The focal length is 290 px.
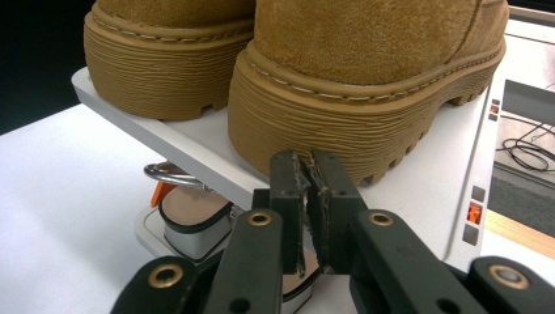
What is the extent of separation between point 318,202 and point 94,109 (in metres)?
0.16

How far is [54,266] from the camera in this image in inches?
10.19

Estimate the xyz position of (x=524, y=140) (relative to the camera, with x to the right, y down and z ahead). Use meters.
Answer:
(1.419, -0.091, 1.620)

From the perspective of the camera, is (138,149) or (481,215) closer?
(481,215)

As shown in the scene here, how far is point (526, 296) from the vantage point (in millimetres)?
49

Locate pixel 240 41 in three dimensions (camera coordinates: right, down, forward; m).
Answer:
(-0.020, -0.062, 0.153)

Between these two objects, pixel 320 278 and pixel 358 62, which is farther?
pixel 320 278

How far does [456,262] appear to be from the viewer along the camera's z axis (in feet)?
0.27

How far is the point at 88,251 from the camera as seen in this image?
272mm

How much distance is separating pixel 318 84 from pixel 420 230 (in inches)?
2.60

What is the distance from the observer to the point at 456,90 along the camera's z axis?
0.16 m

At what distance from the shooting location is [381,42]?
98 mm

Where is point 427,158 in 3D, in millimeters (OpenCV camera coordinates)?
(75, 1, 141)

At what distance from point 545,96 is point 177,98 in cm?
169.2

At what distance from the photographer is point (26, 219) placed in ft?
0.96

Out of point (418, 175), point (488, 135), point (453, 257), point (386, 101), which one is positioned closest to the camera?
point (453, 257)

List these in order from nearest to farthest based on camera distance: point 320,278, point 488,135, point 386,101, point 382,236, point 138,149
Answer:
point 382,236 → point 386,101 → point 488,135 → point 320,278 → point 138,149

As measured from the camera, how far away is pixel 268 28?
111 millimetres

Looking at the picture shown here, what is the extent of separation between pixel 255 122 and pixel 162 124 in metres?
0.07

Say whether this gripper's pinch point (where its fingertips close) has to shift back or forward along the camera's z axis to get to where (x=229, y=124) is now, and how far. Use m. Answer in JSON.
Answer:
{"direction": "forward", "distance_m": 0.020}

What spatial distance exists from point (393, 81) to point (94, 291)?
11.23 inches

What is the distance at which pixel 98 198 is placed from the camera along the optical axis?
319 millimetres

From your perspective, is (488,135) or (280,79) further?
(488,135)

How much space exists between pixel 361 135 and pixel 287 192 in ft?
0.11

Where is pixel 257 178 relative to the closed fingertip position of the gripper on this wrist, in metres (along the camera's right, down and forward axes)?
(-0.017, 0.003, 0.007)

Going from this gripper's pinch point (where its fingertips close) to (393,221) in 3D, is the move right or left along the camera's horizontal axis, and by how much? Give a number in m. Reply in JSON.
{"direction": "right", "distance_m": 0.019}

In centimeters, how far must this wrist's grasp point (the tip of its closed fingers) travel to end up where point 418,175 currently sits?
6.0
